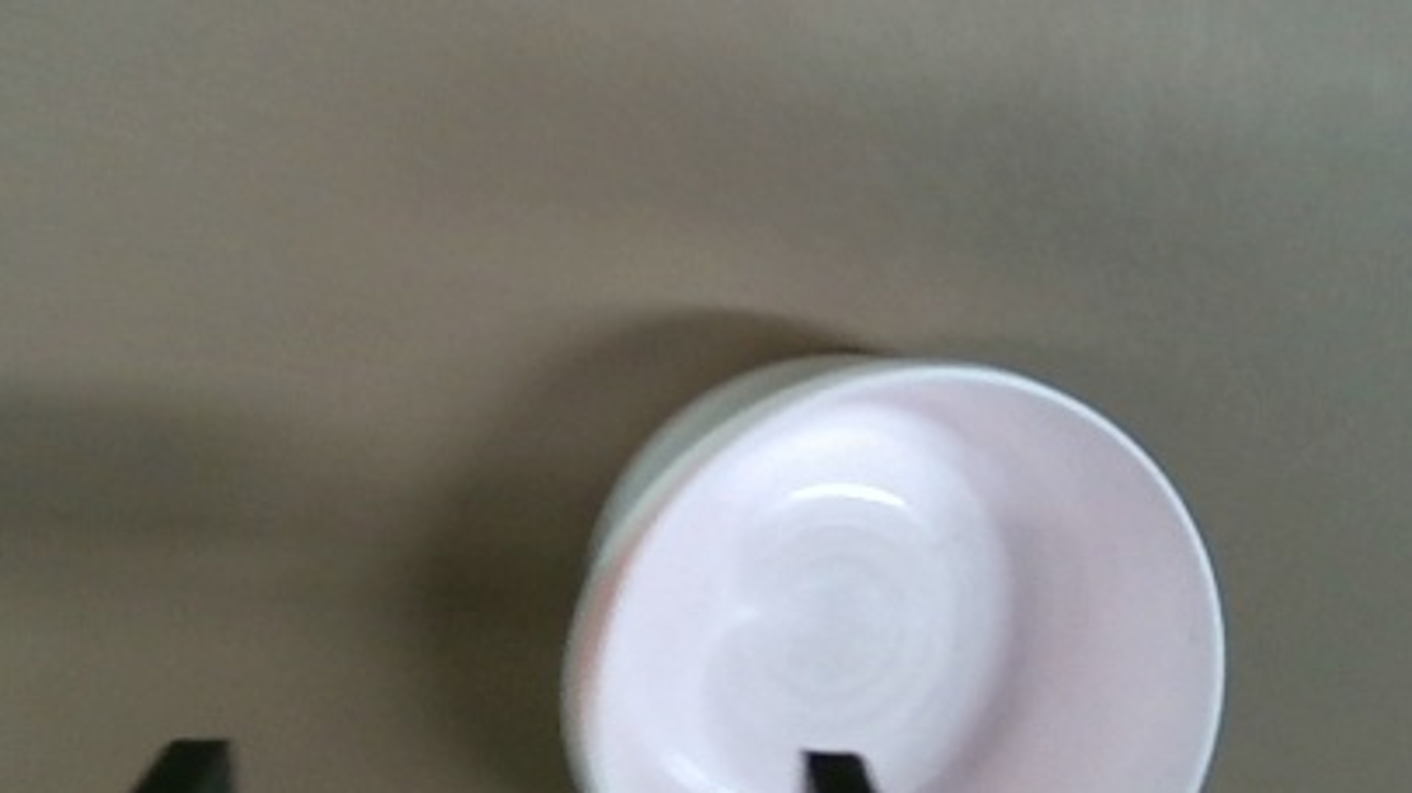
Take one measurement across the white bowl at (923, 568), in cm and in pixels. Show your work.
Actual size ≈ 12.3 cm
Opposite edges: (567, 743), (1215, 593)
Size in pixels = √((1215 - 567)² + (743 - 593)²) = 665 px
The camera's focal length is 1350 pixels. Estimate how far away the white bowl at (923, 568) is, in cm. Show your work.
Distance from the camera = focal length × actual size / size in pixels = 1350 × 12.3 / 665 = 25.0 cm
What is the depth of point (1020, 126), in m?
0.265
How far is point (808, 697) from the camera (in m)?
0.273
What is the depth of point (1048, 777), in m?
0.268
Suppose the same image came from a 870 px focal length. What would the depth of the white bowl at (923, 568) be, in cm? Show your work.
Distance from the camera = focal length × actual size / size in pixels = 870 × 12.3 / 665 = 16.1 cm
